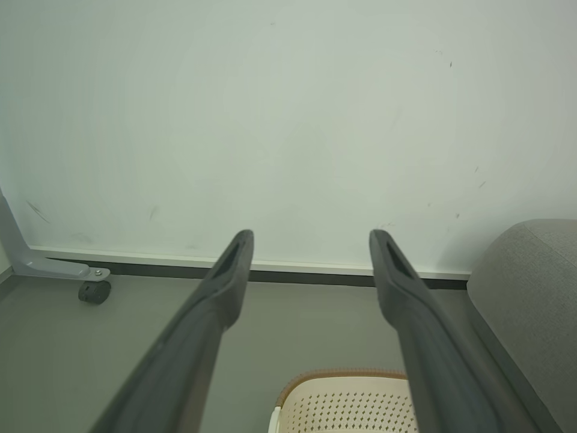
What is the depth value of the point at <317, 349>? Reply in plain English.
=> Depth: 25.2 in.
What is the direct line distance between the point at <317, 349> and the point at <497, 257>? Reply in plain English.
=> That's roughly 17.9 in.
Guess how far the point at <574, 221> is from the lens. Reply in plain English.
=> Depth: 22.4 in.
